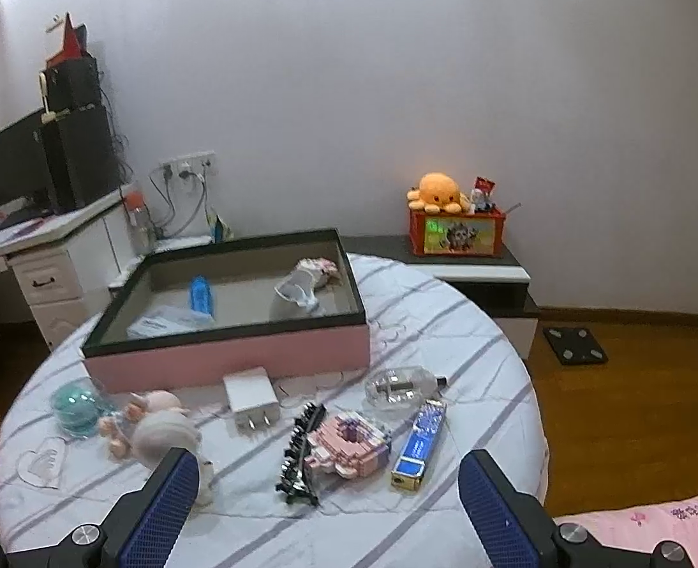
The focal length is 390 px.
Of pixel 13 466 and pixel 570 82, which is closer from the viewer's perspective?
pixel 13 466

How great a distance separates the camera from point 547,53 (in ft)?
3.95

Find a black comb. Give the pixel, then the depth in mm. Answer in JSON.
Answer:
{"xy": [299, 455], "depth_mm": 259}

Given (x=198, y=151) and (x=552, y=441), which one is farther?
(x=198, y=151)

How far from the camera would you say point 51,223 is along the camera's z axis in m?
1.07

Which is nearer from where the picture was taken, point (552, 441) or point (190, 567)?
point (190, 567)

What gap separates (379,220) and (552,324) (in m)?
0.93

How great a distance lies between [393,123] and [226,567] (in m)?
1.44

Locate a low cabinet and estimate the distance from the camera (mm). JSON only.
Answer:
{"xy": [481, 278], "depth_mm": 1225}

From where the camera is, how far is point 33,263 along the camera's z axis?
1.02 metres

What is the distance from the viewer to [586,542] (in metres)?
0.06

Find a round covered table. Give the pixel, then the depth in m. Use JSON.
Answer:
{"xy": [334, 560], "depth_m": 0.193}

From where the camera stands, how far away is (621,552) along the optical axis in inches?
2.20

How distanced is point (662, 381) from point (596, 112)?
1.17 m

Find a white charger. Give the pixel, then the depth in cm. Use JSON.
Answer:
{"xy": [252, 401], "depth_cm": 30.2}

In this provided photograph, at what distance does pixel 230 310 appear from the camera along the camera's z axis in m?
0.46

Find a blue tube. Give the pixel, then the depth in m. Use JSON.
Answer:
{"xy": [420, 446], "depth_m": 0.260}

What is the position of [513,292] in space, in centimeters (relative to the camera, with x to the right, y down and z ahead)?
(55.7, 1.4, 125.5)

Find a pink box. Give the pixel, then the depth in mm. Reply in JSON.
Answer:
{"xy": [232, 355], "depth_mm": 338}

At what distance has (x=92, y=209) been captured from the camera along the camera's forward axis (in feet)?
3.80

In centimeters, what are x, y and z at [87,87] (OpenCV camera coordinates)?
(-94.6, -79.8, 111.2)

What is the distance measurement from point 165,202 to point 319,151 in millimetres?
663

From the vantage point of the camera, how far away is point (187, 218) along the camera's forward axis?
1531 mm
